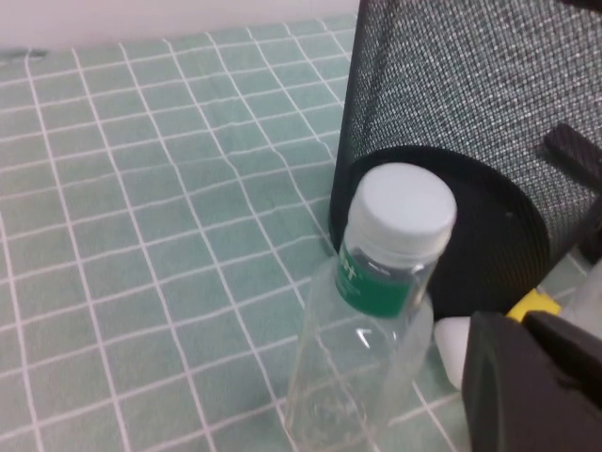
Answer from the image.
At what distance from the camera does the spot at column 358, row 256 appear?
Roughly 9 in.
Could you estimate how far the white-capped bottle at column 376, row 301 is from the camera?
Roughly 10 in.
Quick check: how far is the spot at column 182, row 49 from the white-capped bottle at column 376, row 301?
Roughly 18 in.
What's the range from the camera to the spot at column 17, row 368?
Roughly 15 in.
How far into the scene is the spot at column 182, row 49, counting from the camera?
Roughly 24 in.
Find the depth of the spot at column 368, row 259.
Roughly 9 in.
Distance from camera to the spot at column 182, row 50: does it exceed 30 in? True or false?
False.
